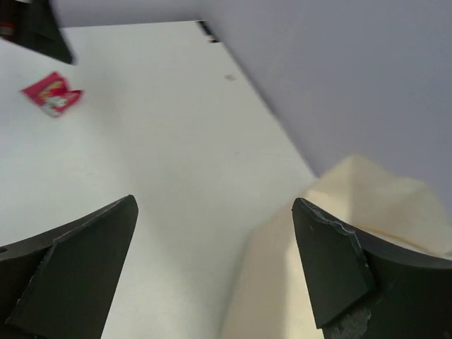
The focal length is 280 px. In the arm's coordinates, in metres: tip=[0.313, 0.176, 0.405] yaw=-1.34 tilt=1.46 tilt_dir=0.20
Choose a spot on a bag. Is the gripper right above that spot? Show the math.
Bag: pixel (385, 199)
Going straight down, the gripper lands at: (159, 303)
Gap right in the picture ≈ 0.275 m
Gap up in the picture ≈ 0.113 m
Picture right, in the arm's axes = (cos(yaw), sin(yaw)) = (cos(-1.34), sin(-1.34)) = (0.229, -0.973)
Picture up, in the arm's axes = (-sin(yaw), cos(yaw)) = (0.973, 0.229)
Move = gap right × picture right + gap up × picture up = 0.275 × (0.229, -0.973) + 0.113 × (0.973, 0.229) = (0.173, -0.242) m
New position = tip + move = (0.313, 0.176) + (0.173, -0.242) = (0.486, -0.066) m
Length of the move = √(0.173² + (-0.242)²) = 0.297 m
Lined up (within 0.02 m)? 0.297 ≥ 0.02, so no
